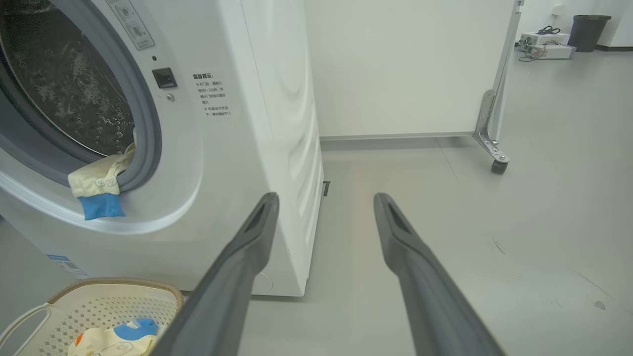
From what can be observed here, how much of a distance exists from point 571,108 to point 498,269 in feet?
4.197

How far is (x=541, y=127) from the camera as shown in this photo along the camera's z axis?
1.029 metres

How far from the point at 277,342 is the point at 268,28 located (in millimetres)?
527

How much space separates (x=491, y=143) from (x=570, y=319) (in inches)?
24.46

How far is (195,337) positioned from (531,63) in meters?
3.095

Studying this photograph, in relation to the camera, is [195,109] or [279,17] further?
[279,17]

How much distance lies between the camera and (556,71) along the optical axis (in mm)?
1753

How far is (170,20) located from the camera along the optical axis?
217mm

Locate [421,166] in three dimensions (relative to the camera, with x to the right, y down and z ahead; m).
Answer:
(0.402, -0.108, 0.890)

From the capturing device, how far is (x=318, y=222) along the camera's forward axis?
0.717 metres

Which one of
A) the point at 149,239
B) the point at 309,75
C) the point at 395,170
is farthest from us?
the point at 395,170

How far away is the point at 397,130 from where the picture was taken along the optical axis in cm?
91.0

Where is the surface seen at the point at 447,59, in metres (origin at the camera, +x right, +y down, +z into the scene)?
(0.430, -0.436, 0.755)

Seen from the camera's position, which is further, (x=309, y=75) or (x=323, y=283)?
(x=309, y=75)

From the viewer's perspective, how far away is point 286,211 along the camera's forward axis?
395 millimetres

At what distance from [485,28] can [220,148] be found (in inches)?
34.11

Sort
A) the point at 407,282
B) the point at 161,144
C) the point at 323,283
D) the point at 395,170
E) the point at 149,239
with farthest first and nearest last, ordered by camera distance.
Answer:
the point at 395,170 > the point at 323,283 > the point at 149,239 > the point at 161,144 > the point at 407,282

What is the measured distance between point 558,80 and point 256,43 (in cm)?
226.5

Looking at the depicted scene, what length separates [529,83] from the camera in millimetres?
1589

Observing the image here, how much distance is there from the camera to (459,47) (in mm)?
731

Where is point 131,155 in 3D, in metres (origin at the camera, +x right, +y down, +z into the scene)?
(-0.307, -0.068, 0.408)

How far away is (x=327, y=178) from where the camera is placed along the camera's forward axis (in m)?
0.912

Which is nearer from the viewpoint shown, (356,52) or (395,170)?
(356,52)
